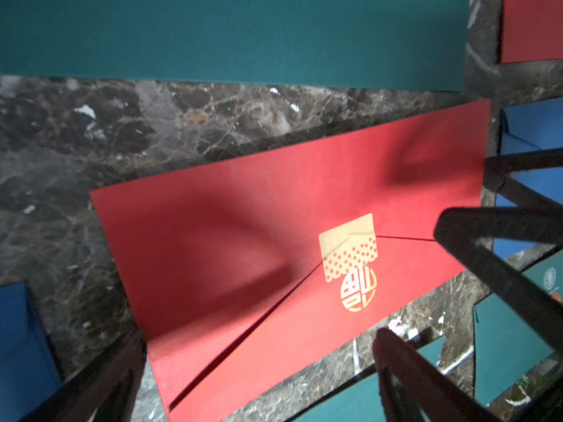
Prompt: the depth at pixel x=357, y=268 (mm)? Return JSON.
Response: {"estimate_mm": 139}

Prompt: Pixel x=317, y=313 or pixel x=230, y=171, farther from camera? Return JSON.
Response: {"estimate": "pixel x=317, y=313"}

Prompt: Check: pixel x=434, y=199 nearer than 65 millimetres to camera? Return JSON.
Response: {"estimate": false}

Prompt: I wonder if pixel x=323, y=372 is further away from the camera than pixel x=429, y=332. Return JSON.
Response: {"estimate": false}

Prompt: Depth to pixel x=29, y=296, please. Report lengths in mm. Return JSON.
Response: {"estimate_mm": 71}

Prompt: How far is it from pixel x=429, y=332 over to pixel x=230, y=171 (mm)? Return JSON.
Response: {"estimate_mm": 184}

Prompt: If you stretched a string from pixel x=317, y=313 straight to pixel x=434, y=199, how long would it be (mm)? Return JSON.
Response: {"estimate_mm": 98}

